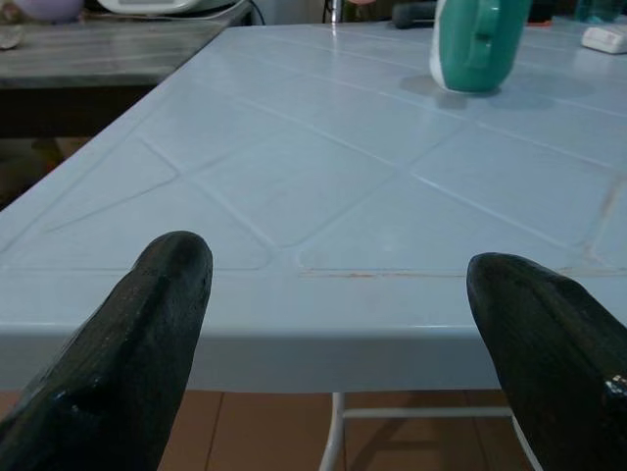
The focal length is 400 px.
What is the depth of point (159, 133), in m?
0.34
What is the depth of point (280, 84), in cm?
44.0
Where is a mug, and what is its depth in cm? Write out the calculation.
Location: (477, 33)
Edges: (432, 46), (517, 46)
Size in pixels = 517 - 432 = 85 px
True size ~ 7.4 cm
Depth = focal length * true size / size in pixels = 400 * 7.4 / 85 = 34.8 cm
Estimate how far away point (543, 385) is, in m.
0.07
